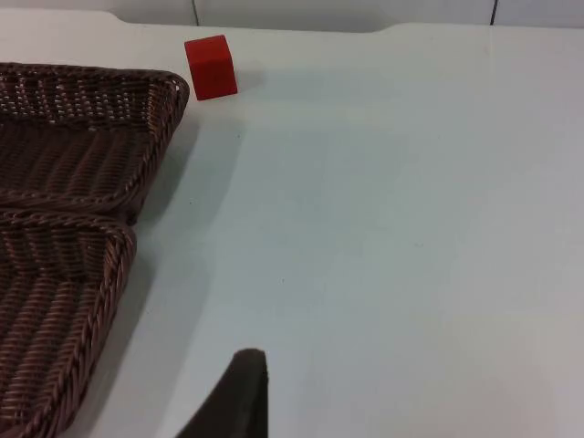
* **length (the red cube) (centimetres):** 6.9
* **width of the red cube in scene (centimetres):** 4.9
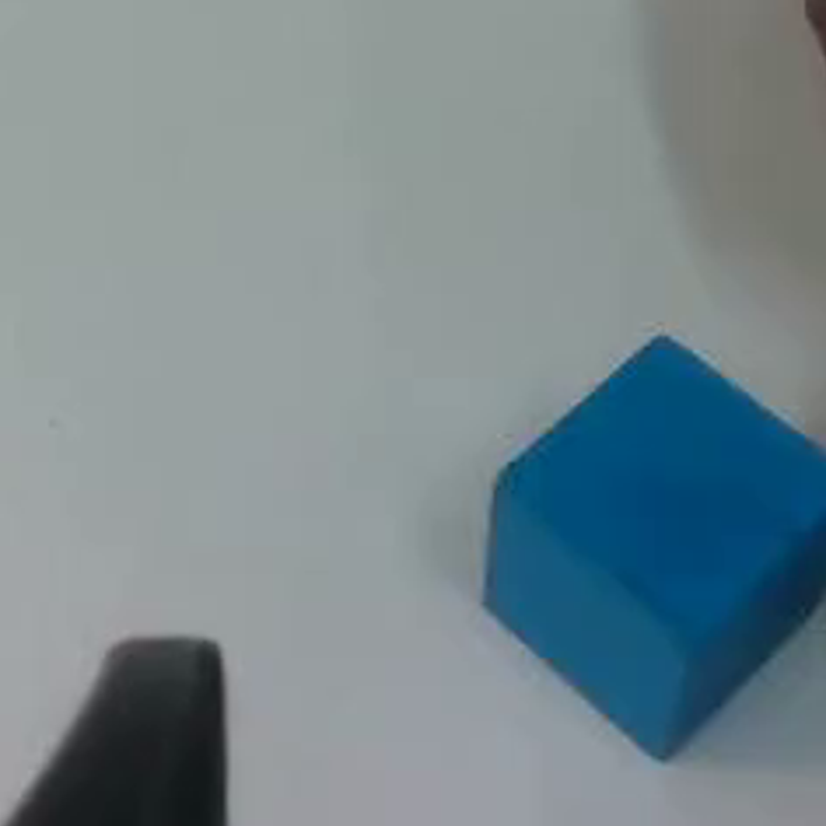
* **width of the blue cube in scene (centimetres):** 6.3
